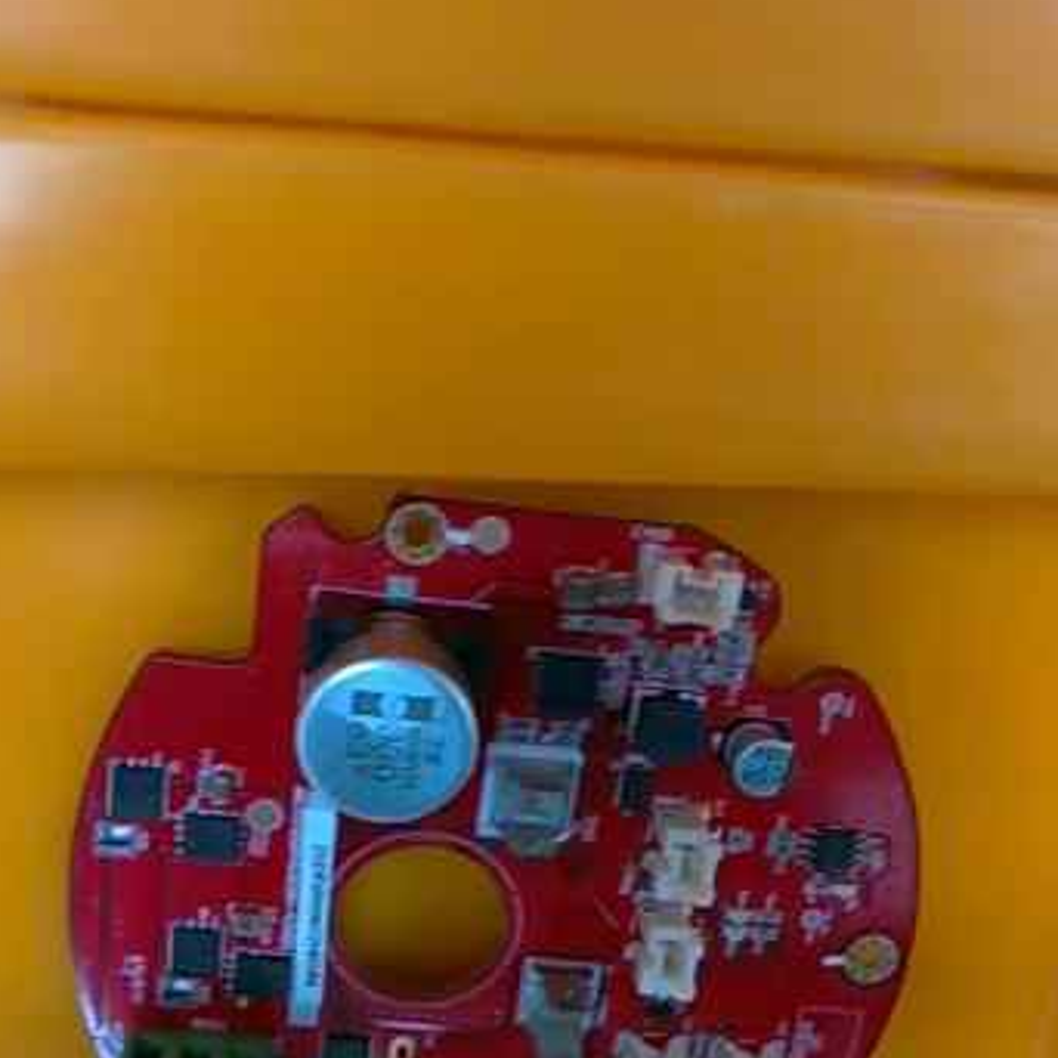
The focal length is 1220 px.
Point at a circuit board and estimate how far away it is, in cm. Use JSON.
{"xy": [703, 920], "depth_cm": 13.1}
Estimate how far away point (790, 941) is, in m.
0.134
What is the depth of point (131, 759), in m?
0.122
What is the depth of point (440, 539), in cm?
11.7
